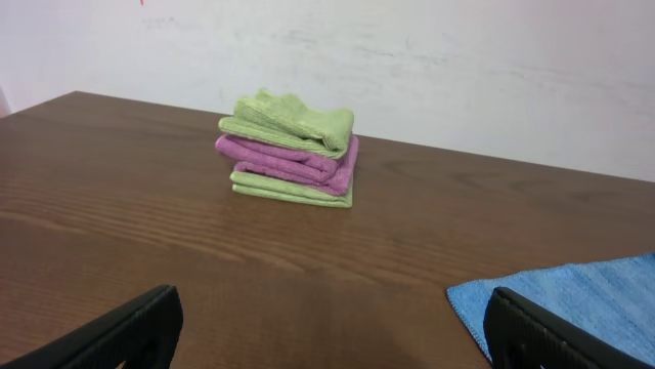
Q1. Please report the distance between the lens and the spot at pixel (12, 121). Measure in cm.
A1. About 52.3 centimeters.

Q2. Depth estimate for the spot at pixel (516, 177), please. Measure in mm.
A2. Its depth is about 555 millimeters.

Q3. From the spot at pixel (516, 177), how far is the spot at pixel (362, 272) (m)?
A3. It comes to 0.371 meters.

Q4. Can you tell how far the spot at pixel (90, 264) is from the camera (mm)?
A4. Roughly 302 millimeters from the viewpoint.

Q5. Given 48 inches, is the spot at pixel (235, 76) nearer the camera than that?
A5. Yes

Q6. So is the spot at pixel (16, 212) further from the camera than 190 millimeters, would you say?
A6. Yes

